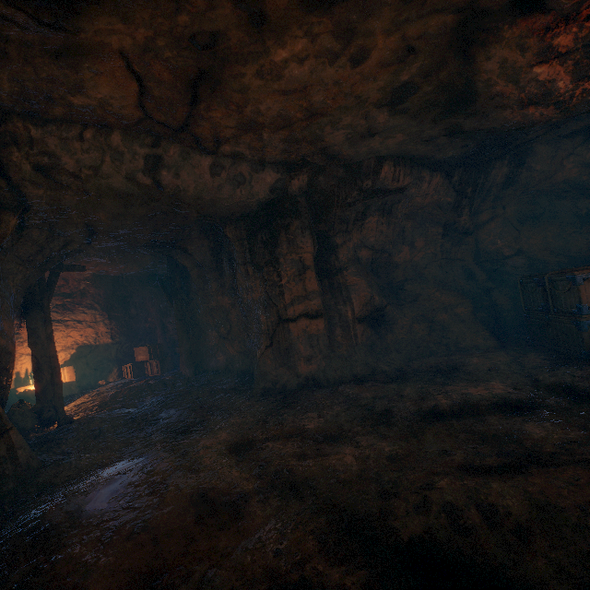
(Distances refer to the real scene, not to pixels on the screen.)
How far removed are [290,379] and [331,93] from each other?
5.65m

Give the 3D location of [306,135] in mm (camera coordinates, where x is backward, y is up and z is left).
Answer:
(-5766, 3108, -225)

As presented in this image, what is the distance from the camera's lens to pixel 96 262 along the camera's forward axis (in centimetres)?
981

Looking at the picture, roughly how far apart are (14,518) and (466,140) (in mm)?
10214

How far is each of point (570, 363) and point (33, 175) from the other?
9868 mm

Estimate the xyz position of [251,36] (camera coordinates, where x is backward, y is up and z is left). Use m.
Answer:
(-3.56, 3.12, 0.53)

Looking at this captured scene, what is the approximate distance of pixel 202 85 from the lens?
13.8 ft

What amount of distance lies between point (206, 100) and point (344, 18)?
221 cm

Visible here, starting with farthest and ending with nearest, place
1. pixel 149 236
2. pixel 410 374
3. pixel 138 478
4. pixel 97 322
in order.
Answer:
pixel 97 322, pixel 149 236, pixel 410 374, pixel 138 478

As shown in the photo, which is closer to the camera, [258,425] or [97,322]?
[258,425]

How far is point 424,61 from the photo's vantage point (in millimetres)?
4344

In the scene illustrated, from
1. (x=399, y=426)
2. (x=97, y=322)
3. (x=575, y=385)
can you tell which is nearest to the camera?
(x=399, y=426)

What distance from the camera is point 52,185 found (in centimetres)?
472

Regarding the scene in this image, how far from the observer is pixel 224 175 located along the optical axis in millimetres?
6102

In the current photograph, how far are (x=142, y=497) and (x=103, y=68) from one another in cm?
510

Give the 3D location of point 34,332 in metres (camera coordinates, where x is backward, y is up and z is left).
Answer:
(-7.50, -0.95, 6.62)

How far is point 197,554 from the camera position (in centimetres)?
244

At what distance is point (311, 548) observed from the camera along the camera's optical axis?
2.33m

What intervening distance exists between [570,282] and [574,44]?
13.3ft

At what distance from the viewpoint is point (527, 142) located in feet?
25.5

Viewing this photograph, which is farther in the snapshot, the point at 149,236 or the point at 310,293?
the point at 149,236

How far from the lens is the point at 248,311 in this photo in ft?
27.2

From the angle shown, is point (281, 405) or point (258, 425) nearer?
point (258, 425)
